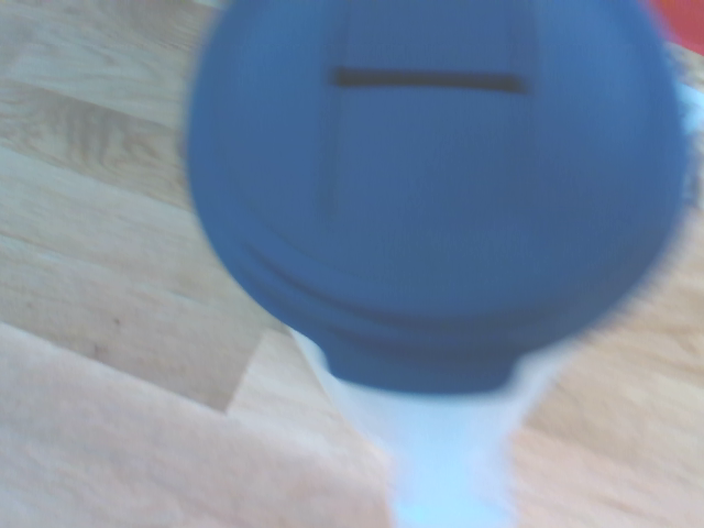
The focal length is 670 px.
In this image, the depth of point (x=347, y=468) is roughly 0.337m.
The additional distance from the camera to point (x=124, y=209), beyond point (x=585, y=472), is 0.088m.
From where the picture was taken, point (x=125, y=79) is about 0.458m away.
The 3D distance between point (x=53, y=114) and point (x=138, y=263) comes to 0.134m.
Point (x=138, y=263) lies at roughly 0.397m from the camera.
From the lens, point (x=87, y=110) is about 0.449m away.
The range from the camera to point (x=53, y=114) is 0.450m.
